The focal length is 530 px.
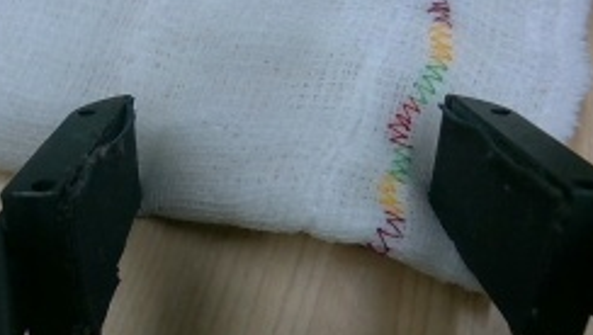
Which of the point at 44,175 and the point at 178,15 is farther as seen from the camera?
the point at 178,15

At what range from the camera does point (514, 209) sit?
76 mm

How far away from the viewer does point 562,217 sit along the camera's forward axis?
2.67 inches

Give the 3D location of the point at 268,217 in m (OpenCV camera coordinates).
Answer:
(-0.005, 0.009, 0.096)

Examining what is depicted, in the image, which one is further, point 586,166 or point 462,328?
point 462,328

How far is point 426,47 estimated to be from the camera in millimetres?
102

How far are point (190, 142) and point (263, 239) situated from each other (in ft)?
0.08

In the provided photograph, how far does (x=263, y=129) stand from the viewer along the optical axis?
0.10 metres

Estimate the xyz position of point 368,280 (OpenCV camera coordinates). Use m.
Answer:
(0.014, 0.022, 0.104)

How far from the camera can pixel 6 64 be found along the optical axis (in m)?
0.10

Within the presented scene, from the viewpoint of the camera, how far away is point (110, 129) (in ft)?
0.26

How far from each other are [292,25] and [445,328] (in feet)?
0.21

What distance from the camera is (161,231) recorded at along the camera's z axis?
102 mm

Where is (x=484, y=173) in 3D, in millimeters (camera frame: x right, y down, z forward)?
(28, 1, 81)

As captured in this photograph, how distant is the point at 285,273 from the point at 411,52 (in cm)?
4.8

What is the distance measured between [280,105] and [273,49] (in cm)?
1.2

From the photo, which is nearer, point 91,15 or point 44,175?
point 44,175

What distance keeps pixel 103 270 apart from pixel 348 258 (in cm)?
4.9

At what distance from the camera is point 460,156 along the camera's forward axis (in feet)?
0.28

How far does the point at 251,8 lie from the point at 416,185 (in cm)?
4.6

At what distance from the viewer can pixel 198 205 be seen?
0.10m
